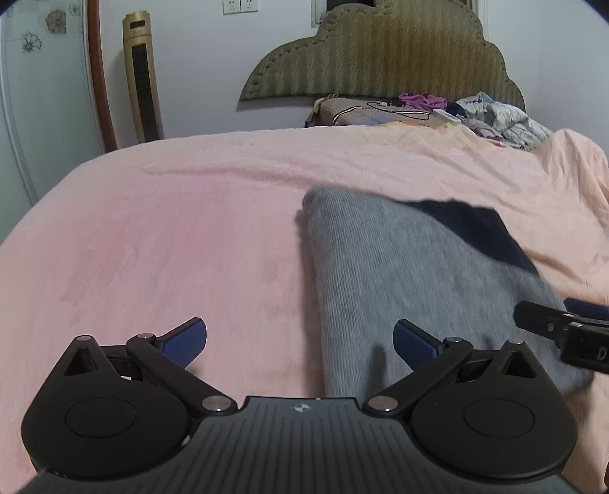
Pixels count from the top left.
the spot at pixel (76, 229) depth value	0.326 meters
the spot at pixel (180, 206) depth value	0.364 meters
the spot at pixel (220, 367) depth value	0.189 meters
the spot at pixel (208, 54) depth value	1.084 meters
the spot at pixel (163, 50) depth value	1.003 meters
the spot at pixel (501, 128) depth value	0.963 meters
